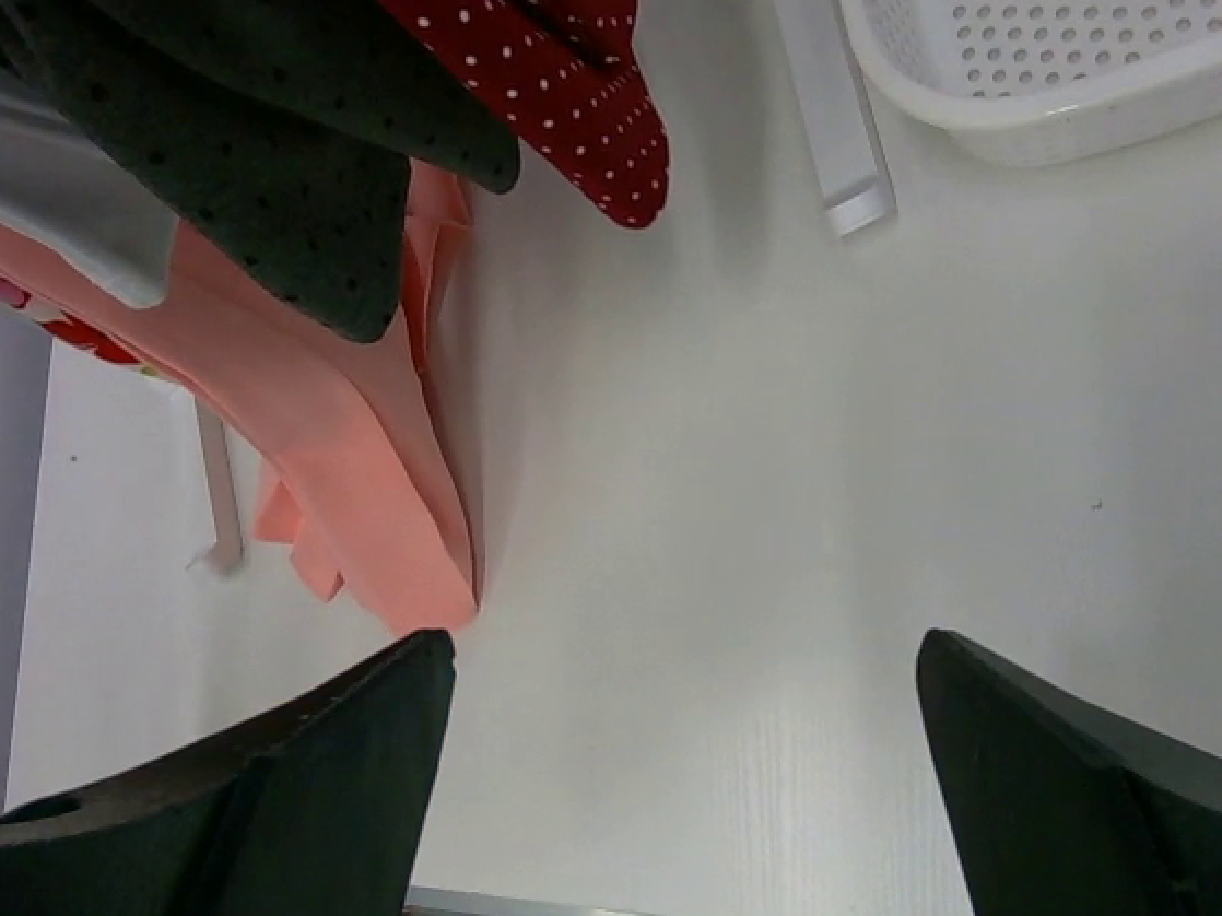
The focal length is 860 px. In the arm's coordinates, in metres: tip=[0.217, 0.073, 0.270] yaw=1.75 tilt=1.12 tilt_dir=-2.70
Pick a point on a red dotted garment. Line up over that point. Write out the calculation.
Red dotted garment: at (549, 64)
Spot straight below the gripper: (970, 669)
Offset right in the picture ≈ -0.075 m
Offset up in the picture ≈ 0.184 m
Picture right, in the arm's axes = (cos(yaw), sin(yaw)) = (cos(1.75), sin(1.75)) = (-0.178, 0.984)
Picture up, in the arm's axes = (-sin(yaw), cos(yaw)) = (-0.984, -0.178)
Move = offset right · picture right + offset up · picture up = -0.075 · (-0.178, 0.984) + 0.184 · (-0.984, -0.178) = (-0.168, -0.107) m
Goal = tip + move = (0.217, 0.073) + (-0.168, -0.107) = (0.049, -0.034) m
Length of the move = √((-0.168)² + (-0.107)²) = 0.199 m
Lined up already (within 0.02 m)? 0.199 ≥ 0.02, so no
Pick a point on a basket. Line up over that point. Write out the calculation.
Basket: at (1118, 86)
Spot straight below the gripper: (970, 669)
Offset right in the picture ≈ 0.080 m
Offset up in the picture ≈ 0.195 m
Picture right, in the arm's axes = (cos(yaw), sin(yaw)) = (cos(1.75), sin(1.75)) = (-0.178, 0.984)
Picture up, in the arm's axes = (-sin(yaw), cos(yaw)) = (-0.984, -0.178)
Move = offset right · picture right + offset up · picture up = 0.080 · (-0.178, 0.984) + 0.195 · (-0.984, -0.178) = (-0.206, 0.044) m
Goal = tip + move = (0.217, 0.073) + (-0.206, 0.044) = (0.011, 0.117) m
Length of the move = √((-0.206)² + 0.044²) = 0.211 m
Lined up already (within 0.02 m)? 0.211 ≥ 0.02, so no
